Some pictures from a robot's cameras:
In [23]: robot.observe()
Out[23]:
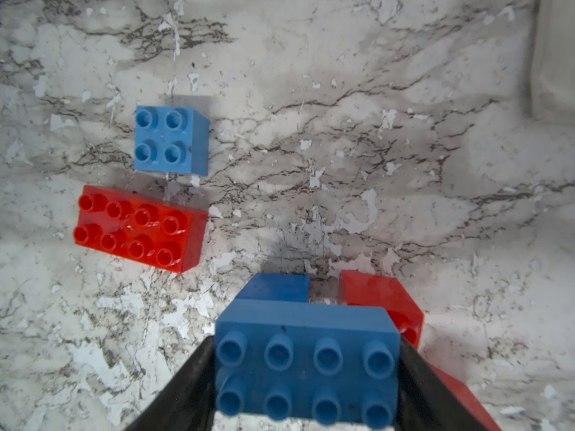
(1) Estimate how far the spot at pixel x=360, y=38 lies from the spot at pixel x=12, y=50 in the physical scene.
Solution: Going straight from the spot at pixel x=12, y=50 to the spot at pixel x=360, y=38 covers 21.7 cm.
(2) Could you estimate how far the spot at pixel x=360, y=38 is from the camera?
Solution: Relative to the camera, the spot at pixel x=360, y=38 sits at a depth of 13.3 cm.
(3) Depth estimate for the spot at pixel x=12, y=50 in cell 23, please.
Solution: The spot at pixel x=12, y=50 in cell 23 sits 16.0 cm from the camera.
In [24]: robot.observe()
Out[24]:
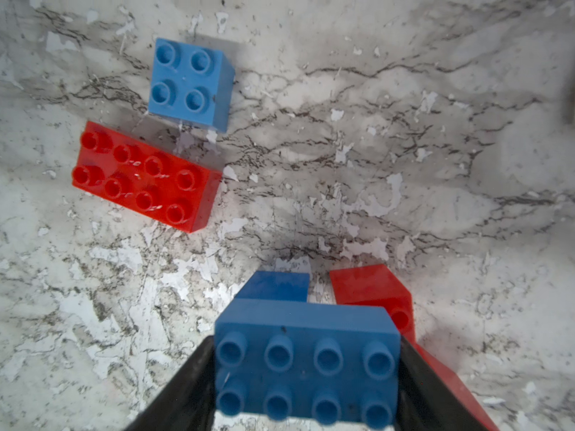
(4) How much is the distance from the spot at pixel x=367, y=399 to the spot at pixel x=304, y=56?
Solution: The Euclidean distance from the spot at pixel x=367, y=399 to the spot at pixel x=304, y=56 measures 14.3 cm.
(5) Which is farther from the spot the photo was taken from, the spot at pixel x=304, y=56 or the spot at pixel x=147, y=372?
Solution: Comparing the spot at pixel x=304, y=56 with the spot at pixel x=147, y=372, the object at greater depth is the spot at pixel x=147, y=372.
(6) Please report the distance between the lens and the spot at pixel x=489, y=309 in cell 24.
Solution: The spot at pixel x=489, y=309 in cell 24 appears at a camera distance of 13.4 cm.
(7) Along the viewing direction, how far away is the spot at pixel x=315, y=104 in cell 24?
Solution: Looking through the camera, the spot at pixel x=315, y=104 in cell 24 is about 12.9 cm away.
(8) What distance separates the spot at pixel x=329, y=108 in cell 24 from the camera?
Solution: The distance between the lens and the spot at pixel x=329, y=108 in cell 24 is 12.9 cm.
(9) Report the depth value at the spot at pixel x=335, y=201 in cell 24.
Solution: The depth of the spot at pixel x=335, y=201 in cell 24 is 13.4 cm.
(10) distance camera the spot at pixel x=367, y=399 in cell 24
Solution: The image puts the spot at pixel x=367, y=399 in cell 24 at a depth of 7.6 cm.
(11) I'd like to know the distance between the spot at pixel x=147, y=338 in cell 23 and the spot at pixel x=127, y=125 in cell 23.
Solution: Between the spot at pixel x=147, y=338 in cell 23 and the spot at pixel x=127, y=125 in cell 23, the distance is 12.5 cm.
